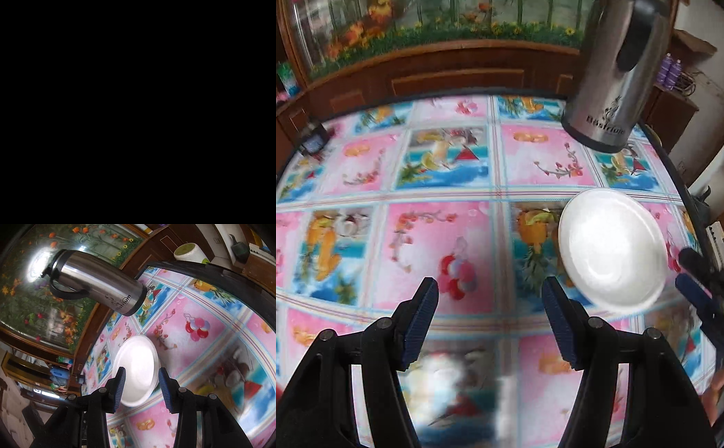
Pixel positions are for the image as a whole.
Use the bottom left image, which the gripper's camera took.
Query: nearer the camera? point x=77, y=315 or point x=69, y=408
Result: point x=69, y=408
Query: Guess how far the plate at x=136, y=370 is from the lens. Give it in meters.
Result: 0.228
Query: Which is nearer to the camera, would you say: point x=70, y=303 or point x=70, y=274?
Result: point x=70, y=274
